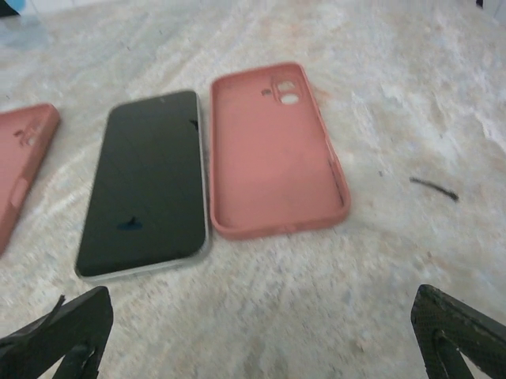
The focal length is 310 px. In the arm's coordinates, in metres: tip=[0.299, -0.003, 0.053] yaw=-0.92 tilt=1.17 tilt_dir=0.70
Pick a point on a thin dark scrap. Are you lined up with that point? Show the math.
Thin dark scrap: pixel (436, 188)
Spot straight below the gripper: (276, 342)
Gap right in the image ≈ 0.091 m
Gap up in the image ≈ 0.075 m
Image right, in the arm's axes = (cos(yaw), sin(yaw)) = (cos(-0.92), sin(-0.92)) = (0.606, -0.796)
Image up, in the arm's axes = (-sin(yaw), cos(yaw)) = (0.796, 0.606)
Move = gap right · image right + gap up · image up = 0.091 · (0.606, -0.796) + 0.075 · (0.796, 0.606) = (0.115, -0.027) m
Goal = tip + move = (0.299, -0.003) + (0.115, -0.027) = (0.414, -0.030) m
Distance to move = √(0.115² + (-0.027)²) = 0.118 m
Lined up (within 0.02 m)? 0.118 ≥ 0.02, so no
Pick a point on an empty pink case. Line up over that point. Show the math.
Empty pink case: pixel (273, 149)
Spot straight below the gripper: (276, 342)
Gap right in the image ≈ 0.003 m
Gap up in the image ≈ 0.117 m
Image right, in the arm's axes = (cos(yaw), sin(yaw)) = (cos(-0.92), sin(-0.92)) = (0.606, -0.796)
Image up, in the arm's axes = (-sin(yaw), cos(yaw)) = (0.796, 0.606)
Move = gap right · image right + gap up · image up = 0.003 · (0.606, -0.796) + 0.117 · (0.796, 0.606) = (0.095, 0.069) m
Goal = tip + move = (0.299, -0.003) + (0.095, 0.069) = (0.394, 0.066) m
Distance to move = √(0.095² + 0.069²) = 0.117 m
Already lined up (within 0.02 m)? 0.117 ≥ 0.02, so no
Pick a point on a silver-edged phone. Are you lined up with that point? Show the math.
Silver-edged phone: pixel (149, 182)
Spot straight below the gripper: (276, 342)
Gap right in the image ≈ -0.071 m
Gap up in the image ≈ 0.088 m
Image right, in the arm's axes = (cos(yaw), sin(yaw)) = (cos(-0.92), sin(-0.92)) = (0.606, -0.796)
Image up, in the arm's axes = (-sin(yaw), cos(yaw)) = (0.796, 0.606)
Move = gap right · image right + gap up · image up = -0.071 · (0.606, -0.796) + 0.088 · (0.796, 0.606) = (0.027, 0.110) m
Goal = tip + move = (0.299, -0.003) + (0.027, 0.110) = (0.326, 0.107) m
Distance to move = √(0.027² + 0.110²) = 0.113 m
Lined up (within 0.02 m)? 0.113 ≥ 0.02, so no
